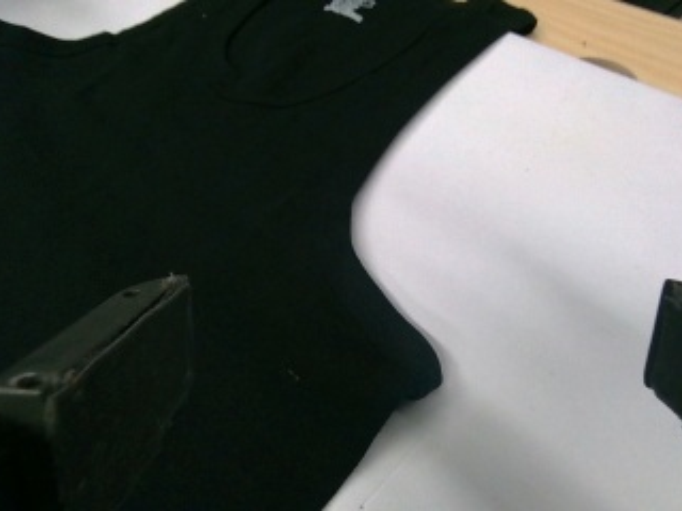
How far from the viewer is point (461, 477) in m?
0.152

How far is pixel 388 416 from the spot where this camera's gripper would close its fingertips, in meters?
0.074

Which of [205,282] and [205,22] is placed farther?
[205,22]

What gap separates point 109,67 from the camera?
301mm

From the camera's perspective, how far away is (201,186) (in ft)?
0.772

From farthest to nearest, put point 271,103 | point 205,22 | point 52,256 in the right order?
point 205,22 → point 271,103 → point 52,256

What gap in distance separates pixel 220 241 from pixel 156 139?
0.084 metres

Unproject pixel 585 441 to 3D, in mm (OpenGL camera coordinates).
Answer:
(83, -64, -151)

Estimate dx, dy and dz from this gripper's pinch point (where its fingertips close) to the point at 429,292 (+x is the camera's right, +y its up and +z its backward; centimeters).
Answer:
(2.0, -0.9, -7.8)

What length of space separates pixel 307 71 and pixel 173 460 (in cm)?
21.2

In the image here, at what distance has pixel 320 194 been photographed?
220 mm

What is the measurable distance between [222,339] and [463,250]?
0.350ft

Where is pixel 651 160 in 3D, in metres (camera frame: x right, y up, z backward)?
(0.145, 0.044, -0.206)

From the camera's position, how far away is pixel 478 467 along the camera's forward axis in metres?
0.153

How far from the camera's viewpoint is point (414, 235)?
205mm

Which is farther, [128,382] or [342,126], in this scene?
[342,126]

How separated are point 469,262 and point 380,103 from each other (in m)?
0.106

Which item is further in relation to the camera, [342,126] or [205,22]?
[205,22]

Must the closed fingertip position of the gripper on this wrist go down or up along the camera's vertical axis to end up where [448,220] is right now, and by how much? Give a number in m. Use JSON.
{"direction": "up", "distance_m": 0.022}

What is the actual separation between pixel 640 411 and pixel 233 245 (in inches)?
6.84

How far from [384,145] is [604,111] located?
0.371ft

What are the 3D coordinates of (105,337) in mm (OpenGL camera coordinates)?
(-33, -11, -67)

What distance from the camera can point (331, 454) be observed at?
6.36 inches

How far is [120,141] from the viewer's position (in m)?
0.262

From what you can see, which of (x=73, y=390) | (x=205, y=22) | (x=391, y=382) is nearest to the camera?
(x=73, y=390)

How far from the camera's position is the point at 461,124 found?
0.770 feet

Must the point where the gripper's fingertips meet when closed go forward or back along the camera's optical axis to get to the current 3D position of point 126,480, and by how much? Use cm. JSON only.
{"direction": "back", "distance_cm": 4.2}
